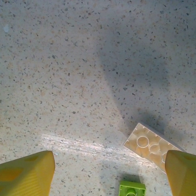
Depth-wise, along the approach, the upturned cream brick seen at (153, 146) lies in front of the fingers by six centimetres.
